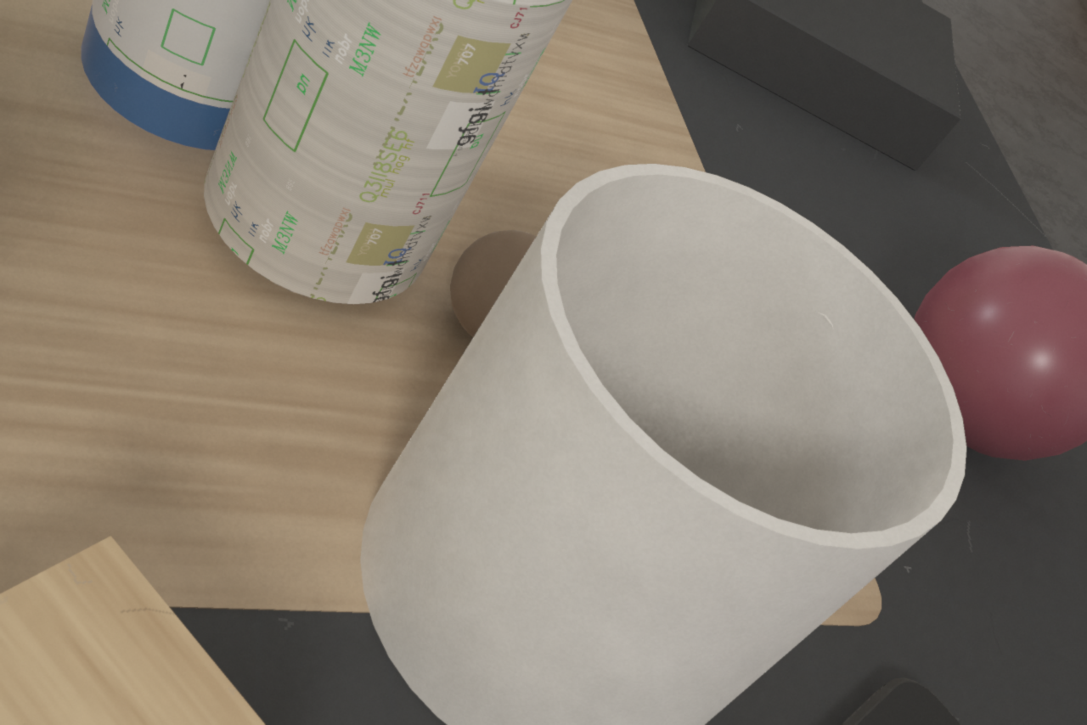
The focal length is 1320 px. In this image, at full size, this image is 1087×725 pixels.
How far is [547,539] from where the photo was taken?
9.10 inches

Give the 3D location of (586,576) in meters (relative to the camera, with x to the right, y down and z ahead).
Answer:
(0.007, 0.037, 0.230)

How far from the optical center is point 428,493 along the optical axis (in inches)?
10.13

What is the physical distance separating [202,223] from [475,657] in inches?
5.48

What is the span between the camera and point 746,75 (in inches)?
19.99

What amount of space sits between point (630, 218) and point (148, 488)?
0.378 ft

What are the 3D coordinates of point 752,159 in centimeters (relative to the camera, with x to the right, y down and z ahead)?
(7.5, -7.3, 47.2)

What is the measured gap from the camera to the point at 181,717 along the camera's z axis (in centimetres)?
18.7

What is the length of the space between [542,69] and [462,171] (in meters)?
0.15

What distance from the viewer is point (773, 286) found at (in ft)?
0.94

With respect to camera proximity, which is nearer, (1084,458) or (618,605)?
(618,605)

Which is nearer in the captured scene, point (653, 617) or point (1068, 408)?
point (653, 617)

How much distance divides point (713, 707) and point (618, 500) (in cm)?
7.0

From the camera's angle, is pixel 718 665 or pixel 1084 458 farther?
pixel 1084 458

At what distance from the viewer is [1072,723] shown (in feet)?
1.17

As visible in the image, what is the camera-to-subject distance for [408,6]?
10.40 inches

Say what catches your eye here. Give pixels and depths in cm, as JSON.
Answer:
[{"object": "ball", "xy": [1014, 349], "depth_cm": 37.2}]

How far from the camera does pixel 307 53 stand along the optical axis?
28.1 cm
